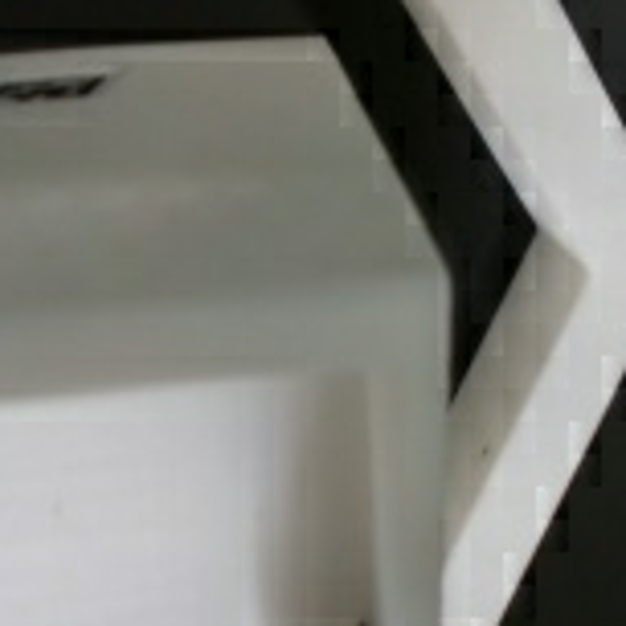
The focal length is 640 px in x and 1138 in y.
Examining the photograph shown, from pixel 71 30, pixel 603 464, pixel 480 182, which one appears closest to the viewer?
pixel 71 30

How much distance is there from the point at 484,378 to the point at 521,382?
0.051 feet

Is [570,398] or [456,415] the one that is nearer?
[570,398]

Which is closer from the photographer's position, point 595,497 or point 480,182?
point 480,182

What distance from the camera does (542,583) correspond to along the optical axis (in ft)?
0.703

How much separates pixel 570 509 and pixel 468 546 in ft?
0.189

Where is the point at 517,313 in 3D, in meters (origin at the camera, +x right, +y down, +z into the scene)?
(0.060, 0.000, 0.187)

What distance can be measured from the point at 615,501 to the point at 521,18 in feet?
0.364

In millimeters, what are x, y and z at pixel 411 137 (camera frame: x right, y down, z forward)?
(28, -28, 182)

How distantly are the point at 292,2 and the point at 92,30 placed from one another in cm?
5.0

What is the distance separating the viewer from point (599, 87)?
0.515 ft

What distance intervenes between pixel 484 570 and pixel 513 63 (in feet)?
0.252

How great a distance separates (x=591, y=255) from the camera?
0.540ft

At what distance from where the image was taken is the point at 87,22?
165mm

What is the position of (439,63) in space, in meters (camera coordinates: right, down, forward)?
(0.034, -0.038, 0.174)

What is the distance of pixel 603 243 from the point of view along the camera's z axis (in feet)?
0.540

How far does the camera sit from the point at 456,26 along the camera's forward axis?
149 mm

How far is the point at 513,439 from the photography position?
0.170 metres

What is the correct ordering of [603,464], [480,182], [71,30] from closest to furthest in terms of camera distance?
1. [71,30]
2. [480,182]
3. [603,464]

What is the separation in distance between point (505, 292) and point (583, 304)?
0.099 feet

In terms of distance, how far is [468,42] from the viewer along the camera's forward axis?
150mm

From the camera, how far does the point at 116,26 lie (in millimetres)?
166
